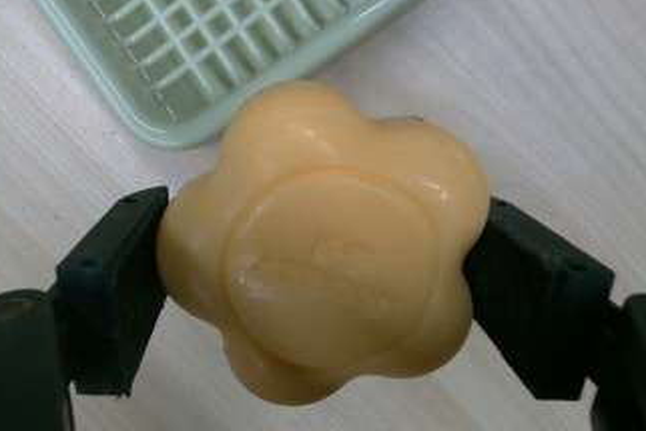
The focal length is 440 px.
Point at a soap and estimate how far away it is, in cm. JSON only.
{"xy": [328, 241], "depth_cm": 7.1}
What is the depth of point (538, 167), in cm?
16.1
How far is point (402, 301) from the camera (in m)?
0.073
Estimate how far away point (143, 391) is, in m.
0.186
